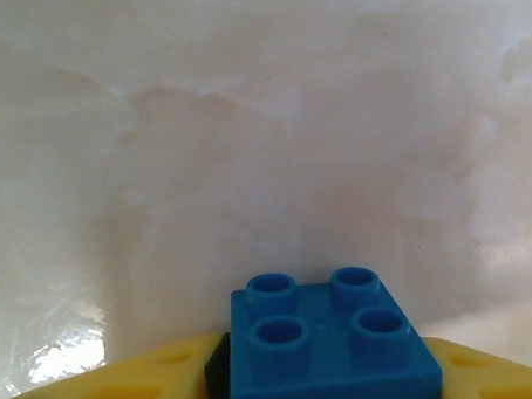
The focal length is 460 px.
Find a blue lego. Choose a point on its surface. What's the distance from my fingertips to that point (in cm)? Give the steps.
Where the fingertips would meet: pixel (320, 357), depth ≈ 9.4 cm
Blue lego: pixel (336, 379), depth ≈ 6.7 cm
Ahead = object depth − fingertip depth = 6.7 − 9.4 = -2.7 cm
Right of the fingertips ≈ 0.2 cm
Down from the fingertips ≈ -0.6 cm
Total distance = √(ahead² + right² + down²) = √((-2.7)² + 0.2² + (-0.6)²) = 2.8 cm
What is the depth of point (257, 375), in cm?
6.8
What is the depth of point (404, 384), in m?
0.069
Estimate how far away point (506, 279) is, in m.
0.107
